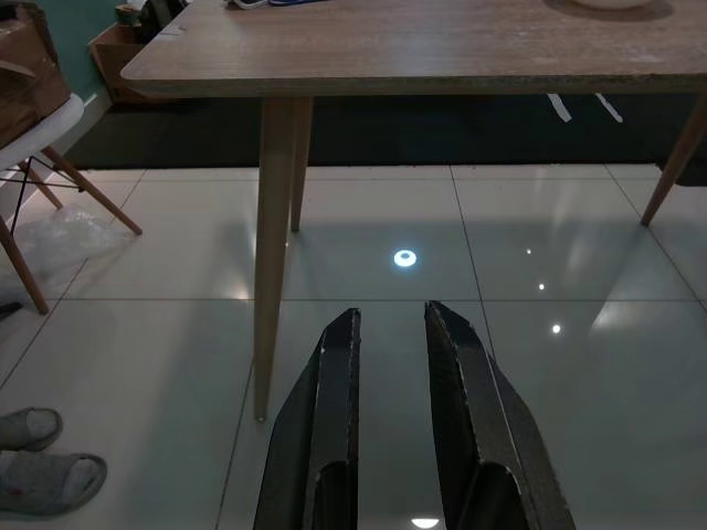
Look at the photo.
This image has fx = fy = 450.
### Please report the distance between the lens and the spot at pixel (502, 55).
45.6 centimetres.

### depth of the spot at pixel (202, 457)
85.1 centimetres.

### Compare the depth of the spot at pixel (293, 412) and the spot at pixel (327, 292). Which is farther?
The spot at pixel (327, 292).

